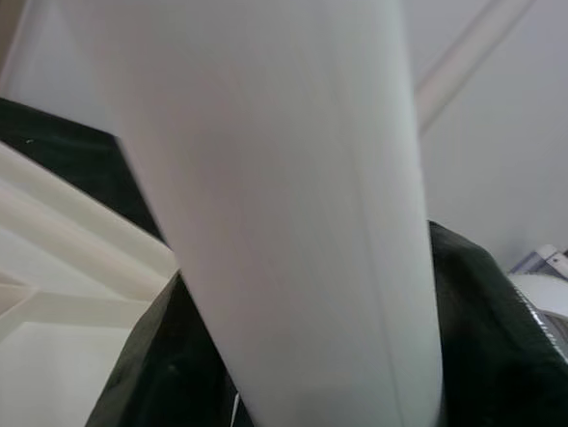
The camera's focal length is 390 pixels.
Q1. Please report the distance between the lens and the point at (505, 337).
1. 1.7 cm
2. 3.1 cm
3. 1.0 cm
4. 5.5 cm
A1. 4.

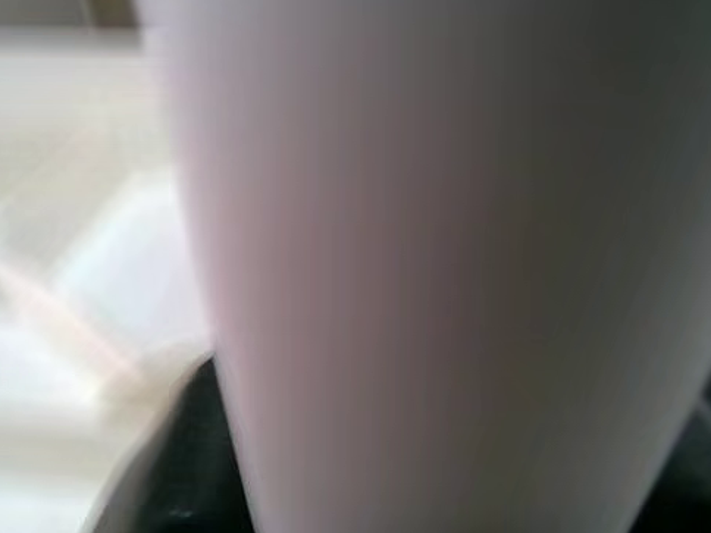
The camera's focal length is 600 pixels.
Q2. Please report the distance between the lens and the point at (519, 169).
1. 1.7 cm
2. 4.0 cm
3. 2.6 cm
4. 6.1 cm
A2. 2.

